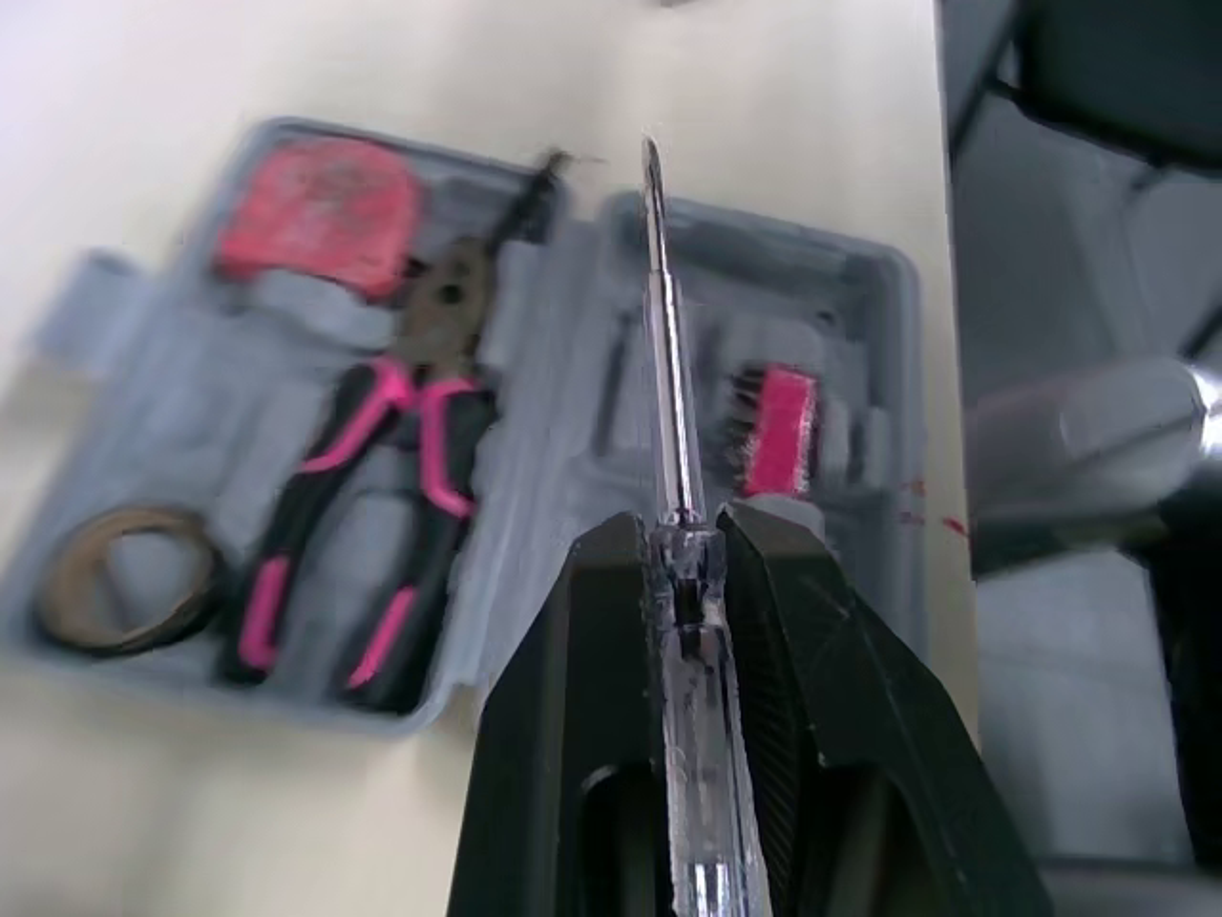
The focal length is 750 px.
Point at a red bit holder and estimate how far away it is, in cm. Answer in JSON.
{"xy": [329, 211], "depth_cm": 24.5}
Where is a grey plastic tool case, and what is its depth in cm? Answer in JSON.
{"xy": [214, 371], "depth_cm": 22.6}
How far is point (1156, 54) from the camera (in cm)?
85.6
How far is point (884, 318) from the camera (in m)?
0.260
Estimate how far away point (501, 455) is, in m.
0.219
